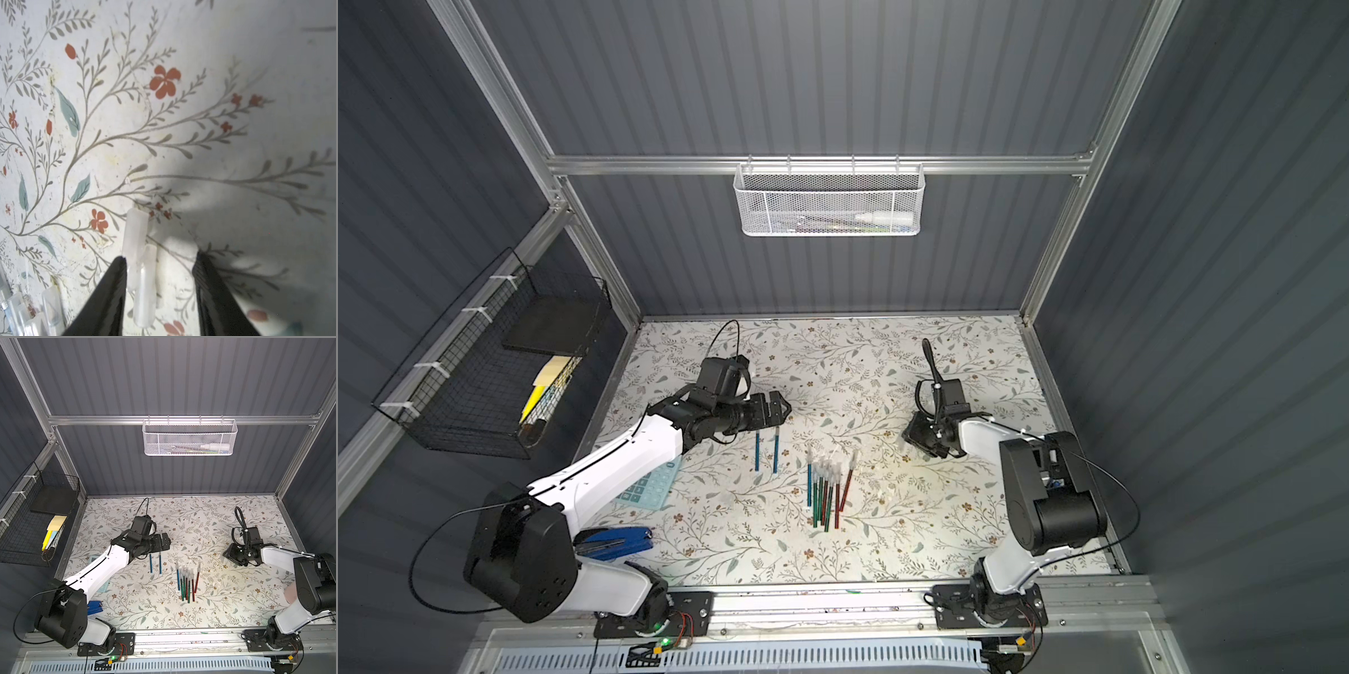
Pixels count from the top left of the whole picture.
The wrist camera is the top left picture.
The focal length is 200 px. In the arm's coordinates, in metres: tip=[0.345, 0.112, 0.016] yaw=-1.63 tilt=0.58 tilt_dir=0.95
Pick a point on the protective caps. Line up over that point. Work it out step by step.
Protective caps: at (134, 235)
Going straight down, the gripper lands at: (173, 257)
Error right in the picture ≈ -0.019 m
Error up in the picture ≈ 0.008 m
Picture right, in the arm's axes = (cos(yaw), sin(yaw)) = (cos(-1.63), sin(-1.63)) = (-0.059, -0.998)
Picture up, in the arm's axes = (-sin(yaw), cos(yaw)) = (0.998, -0.059)
Move = error right · picture right + error up · picture up = -0.019 · (-0.059, -0.998) + 0.008 · (0.998, -0.059) = (0.009, 0.018) m
Target = tip + move = (0.345, 0.112) + (0.009, 0.018) = (0.354, 0.130) m
Distance to move = √(0.009² + 0.018²) = 0.02012 m
Lined up to begin with (within 0.02 m)? 0.02012 ≥ 0.02, so no
